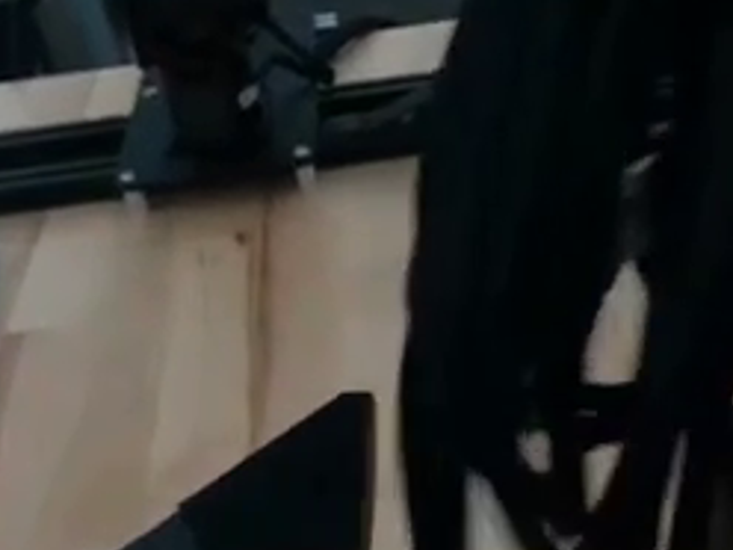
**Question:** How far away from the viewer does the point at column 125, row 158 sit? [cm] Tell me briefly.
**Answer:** Looks like 62.9 centimeters.

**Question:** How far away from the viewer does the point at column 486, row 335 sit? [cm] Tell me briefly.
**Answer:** Looks like 9.0 centimeters.

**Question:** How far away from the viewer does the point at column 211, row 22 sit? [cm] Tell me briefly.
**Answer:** Looks like 56.4 centimeters.

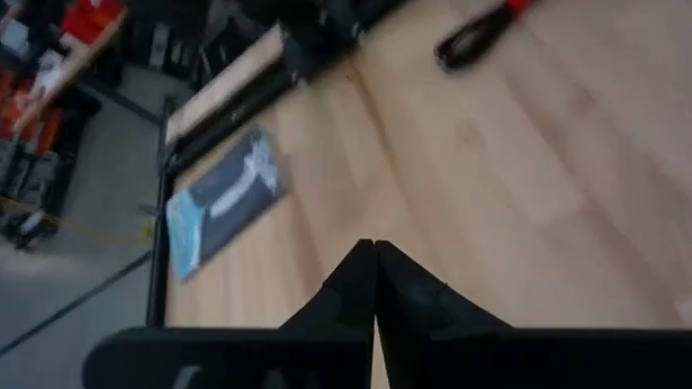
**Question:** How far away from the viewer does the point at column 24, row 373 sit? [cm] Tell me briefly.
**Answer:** Looks like 269.1 centimeters.

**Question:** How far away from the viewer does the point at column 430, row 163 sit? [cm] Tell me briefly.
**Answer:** Looks like 37.5 centimeters.

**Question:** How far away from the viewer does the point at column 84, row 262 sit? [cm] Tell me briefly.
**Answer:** Looks like 284.4 centimeters.

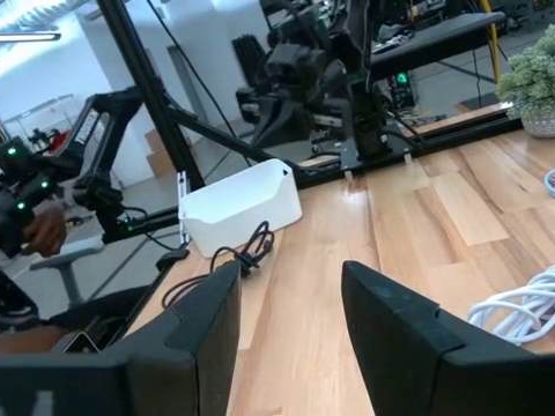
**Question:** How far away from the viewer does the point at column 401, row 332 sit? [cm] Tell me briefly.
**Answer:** Looks like 7.1 centimeters.

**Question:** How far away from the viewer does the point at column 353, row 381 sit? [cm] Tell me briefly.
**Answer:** Looks like 30.4 centimeters.

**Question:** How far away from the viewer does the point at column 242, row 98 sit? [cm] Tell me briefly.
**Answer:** Looks like 57.3 centimeters.

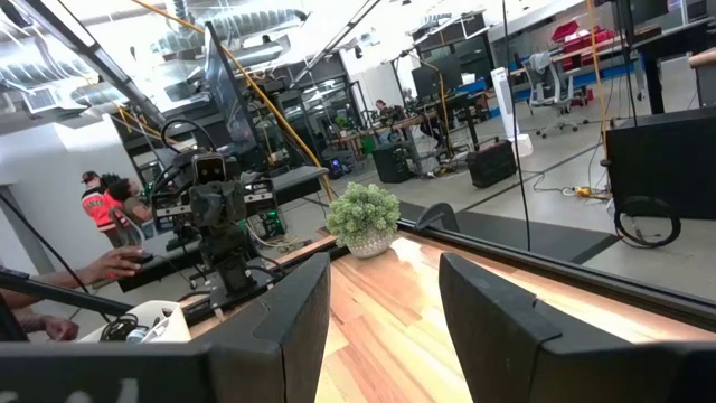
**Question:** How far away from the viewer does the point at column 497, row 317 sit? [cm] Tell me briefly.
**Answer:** Looks like 7.3 centimeters.

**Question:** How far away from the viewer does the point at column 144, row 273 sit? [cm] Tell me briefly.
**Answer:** Looks like 107.3 centimeters.

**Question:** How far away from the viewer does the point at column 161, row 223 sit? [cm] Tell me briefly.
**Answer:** Looks like 53.2 centimeters.

